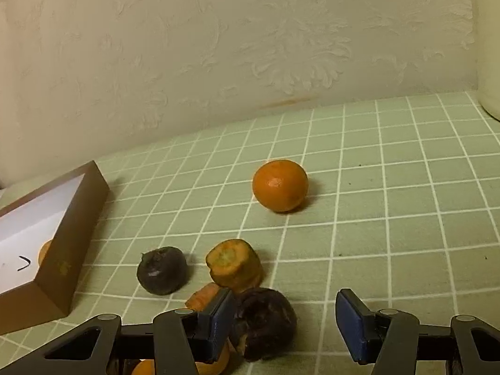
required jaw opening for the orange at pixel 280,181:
4.2 centimetres
